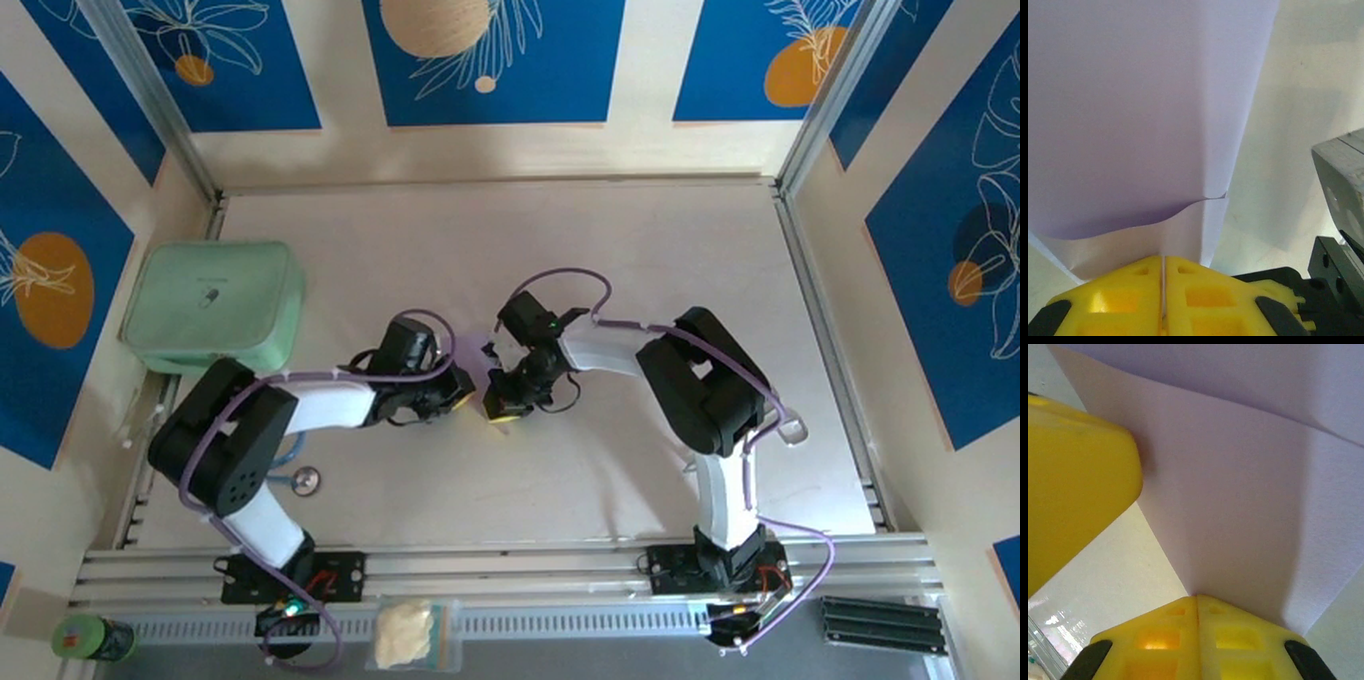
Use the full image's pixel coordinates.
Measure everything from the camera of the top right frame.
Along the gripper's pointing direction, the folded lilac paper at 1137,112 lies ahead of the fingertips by 14 mm.
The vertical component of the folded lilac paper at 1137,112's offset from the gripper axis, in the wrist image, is 51 mm up.
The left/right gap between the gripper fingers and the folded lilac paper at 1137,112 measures 8 mm left.
